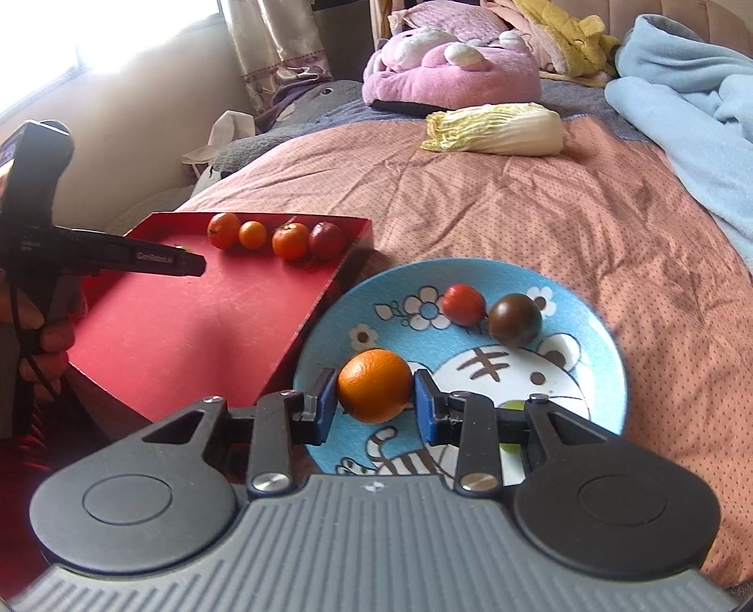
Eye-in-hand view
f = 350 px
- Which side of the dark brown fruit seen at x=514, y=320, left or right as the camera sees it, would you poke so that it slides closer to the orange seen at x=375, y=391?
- Right
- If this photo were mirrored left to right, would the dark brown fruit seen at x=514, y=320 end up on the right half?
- No
